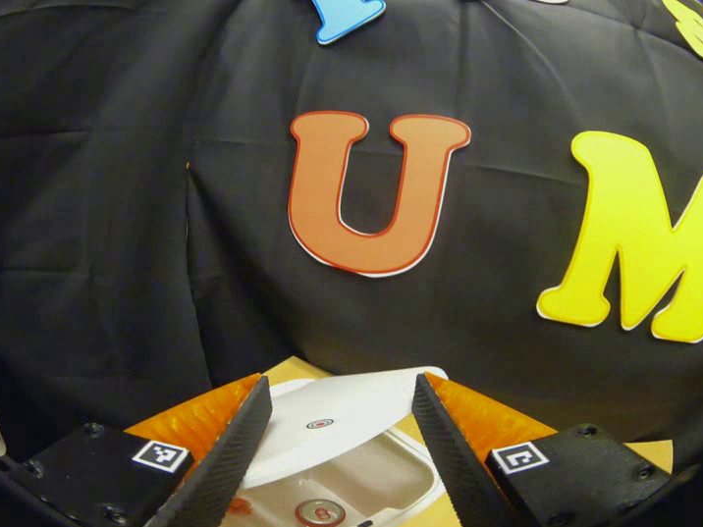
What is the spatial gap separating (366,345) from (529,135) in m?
0.455

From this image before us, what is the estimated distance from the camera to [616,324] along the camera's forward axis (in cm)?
32.1

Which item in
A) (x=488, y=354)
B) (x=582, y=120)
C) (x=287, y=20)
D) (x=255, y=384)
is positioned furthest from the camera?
(x=287, y=20)

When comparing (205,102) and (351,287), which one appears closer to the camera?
(351,287)

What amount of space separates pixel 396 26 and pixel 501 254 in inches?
19.21

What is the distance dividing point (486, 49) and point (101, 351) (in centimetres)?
109.9

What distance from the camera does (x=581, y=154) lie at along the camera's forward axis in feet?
1.030

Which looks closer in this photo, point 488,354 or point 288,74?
point 488,354

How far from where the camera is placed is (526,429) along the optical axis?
0.083m

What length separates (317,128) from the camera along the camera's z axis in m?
0.498

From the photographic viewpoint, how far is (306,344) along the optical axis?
1.980 ft

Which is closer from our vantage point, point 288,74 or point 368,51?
point 368,51

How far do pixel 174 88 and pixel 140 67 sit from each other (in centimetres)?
11.0

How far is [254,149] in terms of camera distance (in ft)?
1.819

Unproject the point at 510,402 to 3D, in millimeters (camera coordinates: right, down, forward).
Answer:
(263, 267, 428)

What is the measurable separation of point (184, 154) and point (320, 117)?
34.3cm

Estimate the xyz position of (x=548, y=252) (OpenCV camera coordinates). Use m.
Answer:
(0.265, -0.014, 0.363)

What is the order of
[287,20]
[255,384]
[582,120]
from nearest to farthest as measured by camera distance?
[255,384] < [582,120] < [287,20]

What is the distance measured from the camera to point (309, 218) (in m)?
0.524

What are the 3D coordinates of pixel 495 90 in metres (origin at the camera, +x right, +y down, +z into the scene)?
(0.215, -0.290, 0.366)

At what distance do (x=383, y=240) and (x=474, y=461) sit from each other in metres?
0.419

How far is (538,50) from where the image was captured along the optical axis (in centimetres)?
30.9

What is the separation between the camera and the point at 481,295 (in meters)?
0.420
